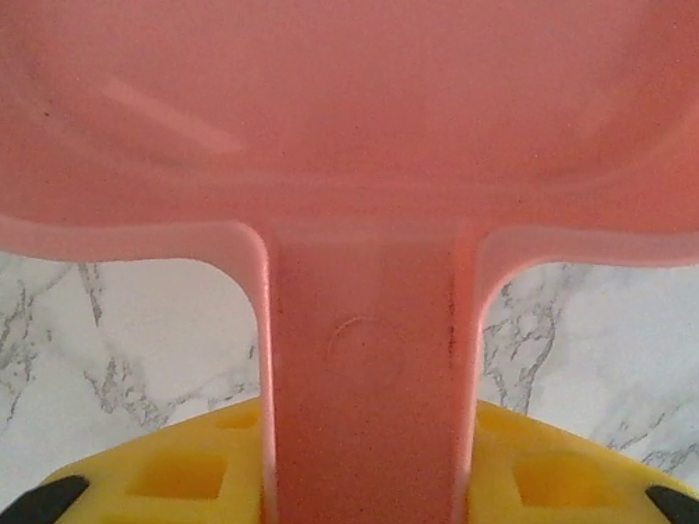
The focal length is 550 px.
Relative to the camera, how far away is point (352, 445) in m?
0.068

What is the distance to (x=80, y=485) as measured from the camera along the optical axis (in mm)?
70

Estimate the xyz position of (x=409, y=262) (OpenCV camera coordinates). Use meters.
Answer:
(0.007, 0.000, 0.064)

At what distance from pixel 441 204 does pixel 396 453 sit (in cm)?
3.9

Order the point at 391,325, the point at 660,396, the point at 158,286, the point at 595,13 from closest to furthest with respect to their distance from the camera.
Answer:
the point at 391,325 → the point at 595,13 → the point at 158,286 → the point at 660,396

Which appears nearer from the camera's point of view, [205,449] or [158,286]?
[205,449]

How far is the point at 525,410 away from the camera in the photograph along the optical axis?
152 millimetres

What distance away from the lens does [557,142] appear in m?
0.091

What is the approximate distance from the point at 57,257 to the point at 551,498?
0.227 feet

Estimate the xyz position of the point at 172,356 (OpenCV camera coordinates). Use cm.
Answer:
(-4.4, 2.3, 13.6)

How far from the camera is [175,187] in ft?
0.291

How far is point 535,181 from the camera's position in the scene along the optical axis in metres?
0.091

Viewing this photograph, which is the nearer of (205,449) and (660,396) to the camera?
(205,449)

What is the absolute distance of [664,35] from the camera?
86mm

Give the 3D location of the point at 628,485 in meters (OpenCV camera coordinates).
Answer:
(0.035, 0.028, 0.067)

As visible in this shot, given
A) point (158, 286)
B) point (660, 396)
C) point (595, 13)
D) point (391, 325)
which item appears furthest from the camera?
point (660, 396)

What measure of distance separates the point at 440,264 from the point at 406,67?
4.1 centimetres

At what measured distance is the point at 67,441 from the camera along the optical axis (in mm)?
146

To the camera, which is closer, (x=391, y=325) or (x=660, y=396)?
(x=391, y=325)

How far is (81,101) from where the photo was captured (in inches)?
3.51

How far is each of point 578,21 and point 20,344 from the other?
0.137 metres

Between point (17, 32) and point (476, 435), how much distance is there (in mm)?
93

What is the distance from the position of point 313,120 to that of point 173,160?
24mm
